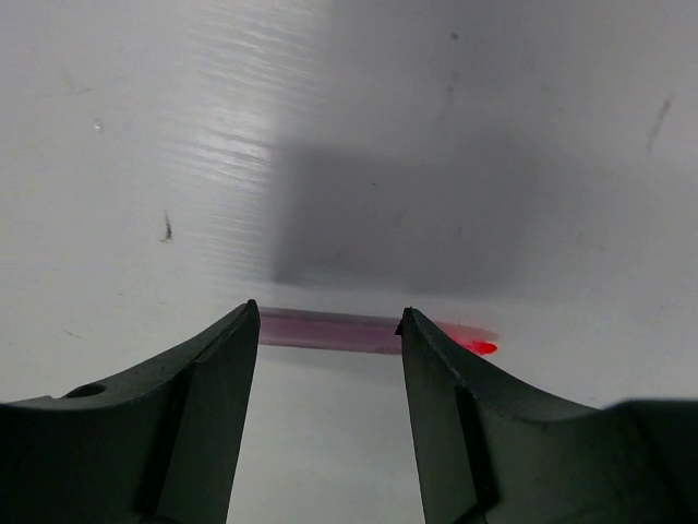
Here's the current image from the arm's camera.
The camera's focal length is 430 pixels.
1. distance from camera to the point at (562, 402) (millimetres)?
Its depth is about 72mm.
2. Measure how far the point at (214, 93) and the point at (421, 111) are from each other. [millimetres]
63mm or so.
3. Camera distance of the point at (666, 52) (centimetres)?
It's about 11.7cm away.
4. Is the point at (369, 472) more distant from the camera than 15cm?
yes
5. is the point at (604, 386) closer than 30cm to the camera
yes
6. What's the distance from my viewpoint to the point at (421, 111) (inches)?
Around 5.1in.
